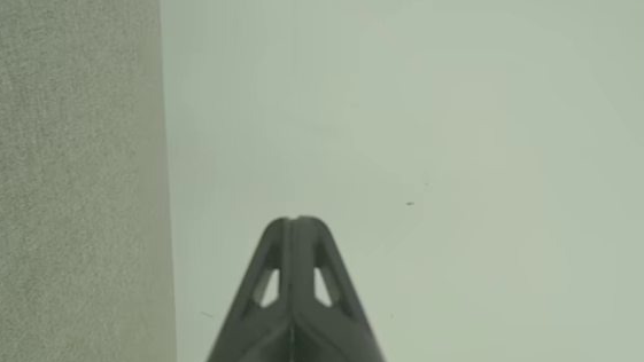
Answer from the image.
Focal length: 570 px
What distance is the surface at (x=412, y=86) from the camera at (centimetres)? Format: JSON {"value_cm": 59.0}
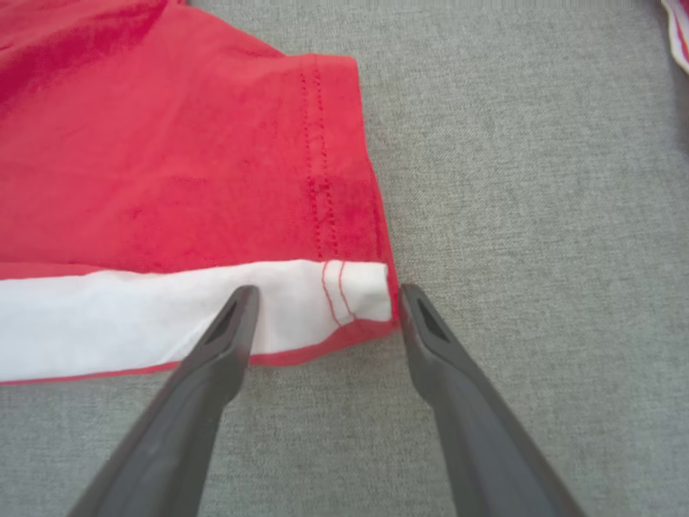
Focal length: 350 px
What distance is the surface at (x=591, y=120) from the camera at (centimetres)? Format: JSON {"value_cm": 12.4}
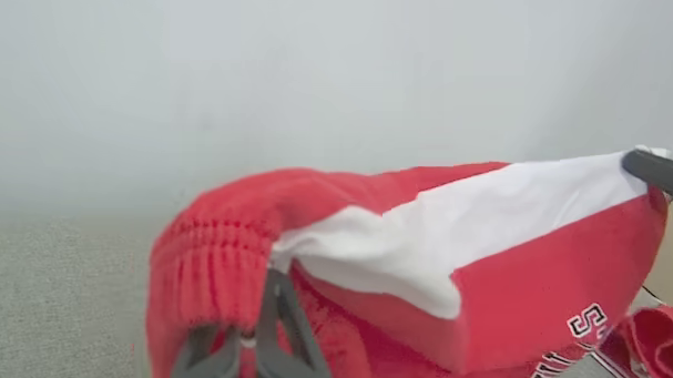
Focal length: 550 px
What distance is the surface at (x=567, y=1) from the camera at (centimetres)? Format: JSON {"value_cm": 73.0}
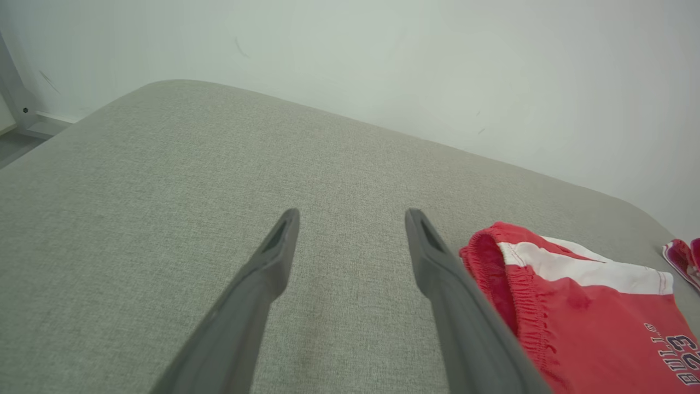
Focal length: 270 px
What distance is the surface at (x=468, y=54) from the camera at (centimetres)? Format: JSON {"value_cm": 52.2}
